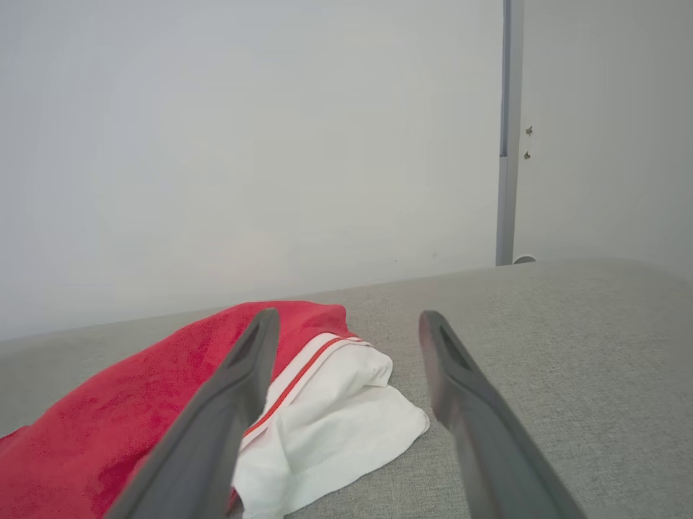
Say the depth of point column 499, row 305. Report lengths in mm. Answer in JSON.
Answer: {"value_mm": 331}
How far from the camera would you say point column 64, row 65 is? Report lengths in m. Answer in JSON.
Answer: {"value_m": 0.422}
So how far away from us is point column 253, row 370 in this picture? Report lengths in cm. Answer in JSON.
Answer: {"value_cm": 8.5}
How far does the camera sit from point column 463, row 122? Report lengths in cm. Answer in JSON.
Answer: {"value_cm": 48.5}
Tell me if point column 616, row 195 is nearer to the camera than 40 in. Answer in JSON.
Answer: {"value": true}
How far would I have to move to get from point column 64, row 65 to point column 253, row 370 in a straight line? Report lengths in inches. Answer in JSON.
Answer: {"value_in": 21.2}
